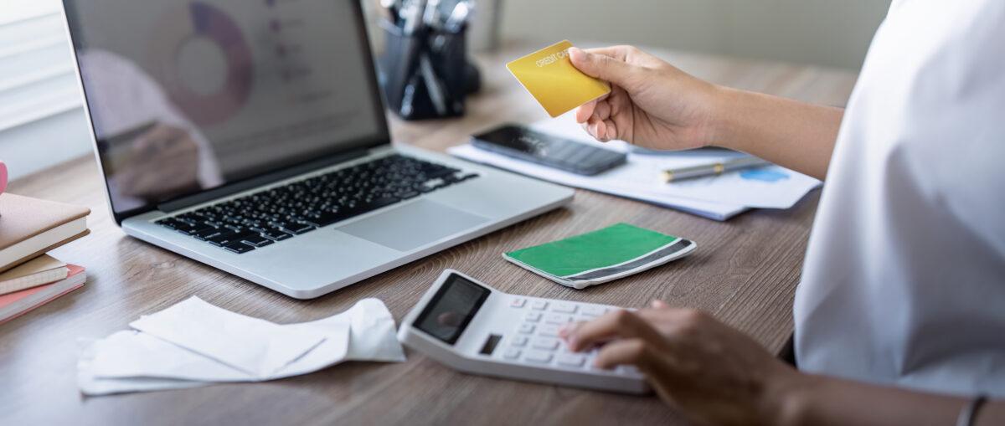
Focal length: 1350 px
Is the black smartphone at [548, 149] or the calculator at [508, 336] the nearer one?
The closer one is the calculator.
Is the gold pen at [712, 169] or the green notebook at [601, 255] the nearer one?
The closer one is the green notebook.
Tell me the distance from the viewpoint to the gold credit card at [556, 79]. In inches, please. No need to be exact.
Looks like 41 in.
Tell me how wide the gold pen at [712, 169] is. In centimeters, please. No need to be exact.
Roughly 1 cm.
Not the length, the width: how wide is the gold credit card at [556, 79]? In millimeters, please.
About 70 mm, judging by the image.
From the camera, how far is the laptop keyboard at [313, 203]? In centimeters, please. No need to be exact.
Roughly 109 cm from the viewpoint.
